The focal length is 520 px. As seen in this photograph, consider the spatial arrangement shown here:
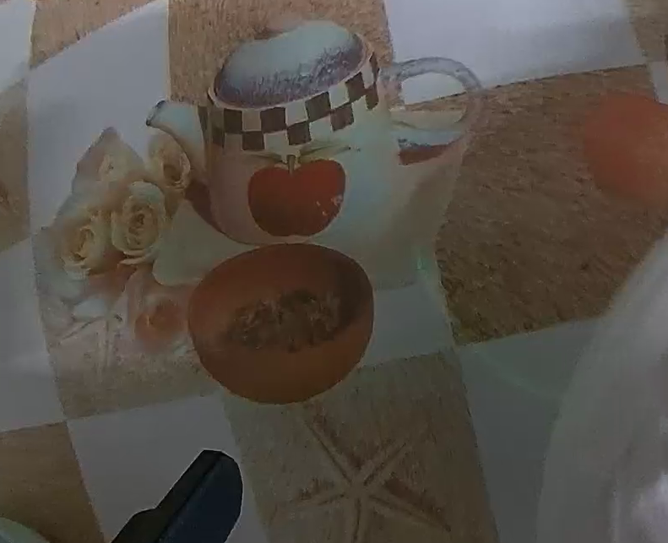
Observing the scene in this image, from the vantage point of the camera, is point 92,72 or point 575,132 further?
point 92,72

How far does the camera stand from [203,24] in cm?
14.5

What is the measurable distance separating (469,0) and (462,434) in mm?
116

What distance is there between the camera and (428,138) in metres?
0.127

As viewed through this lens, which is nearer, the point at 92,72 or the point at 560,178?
the point at 560,178

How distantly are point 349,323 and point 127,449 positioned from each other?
0.277 ft

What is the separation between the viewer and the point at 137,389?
0.486 feet

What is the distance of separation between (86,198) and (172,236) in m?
0.038

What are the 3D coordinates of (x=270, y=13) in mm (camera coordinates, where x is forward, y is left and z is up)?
(140, 22, 75)

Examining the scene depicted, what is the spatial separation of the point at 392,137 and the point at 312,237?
3.3cm

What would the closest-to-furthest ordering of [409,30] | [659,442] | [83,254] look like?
[659,442], [409,30], [83,254]

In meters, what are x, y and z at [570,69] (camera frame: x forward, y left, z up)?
(0.118, -0.058, 0.054)

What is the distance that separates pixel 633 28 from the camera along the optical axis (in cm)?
11.3

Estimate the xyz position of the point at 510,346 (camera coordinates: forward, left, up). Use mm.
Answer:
(121, -43, -18)

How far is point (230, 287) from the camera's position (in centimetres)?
14.0

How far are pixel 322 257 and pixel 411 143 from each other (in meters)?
0.036

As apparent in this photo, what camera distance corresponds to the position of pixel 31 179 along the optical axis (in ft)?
0.532

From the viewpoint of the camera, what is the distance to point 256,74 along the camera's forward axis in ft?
0.458

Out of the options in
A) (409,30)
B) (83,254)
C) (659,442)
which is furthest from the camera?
(83,254)

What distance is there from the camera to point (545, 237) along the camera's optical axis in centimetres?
11.9

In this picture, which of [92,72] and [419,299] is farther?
[92,72]

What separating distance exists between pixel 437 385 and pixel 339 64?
88 mm

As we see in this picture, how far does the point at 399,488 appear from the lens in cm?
12.8
